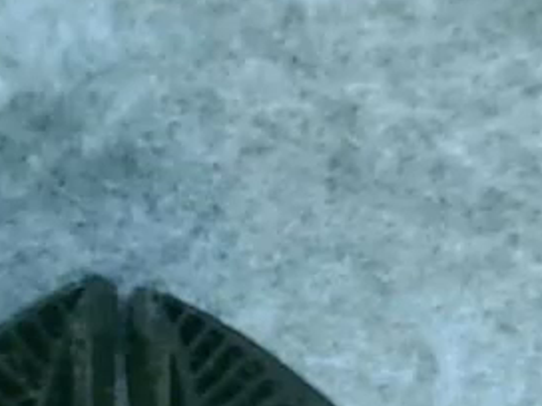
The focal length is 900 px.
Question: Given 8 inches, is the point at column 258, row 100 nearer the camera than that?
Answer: Yes.

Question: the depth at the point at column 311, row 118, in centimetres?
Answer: 11.5

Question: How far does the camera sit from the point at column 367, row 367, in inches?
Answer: 4.8

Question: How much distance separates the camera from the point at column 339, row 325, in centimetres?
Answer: 12.1

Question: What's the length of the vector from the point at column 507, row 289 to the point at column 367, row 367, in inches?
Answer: 0.8

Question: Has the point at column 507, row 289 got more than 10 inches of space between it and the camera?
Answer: No.

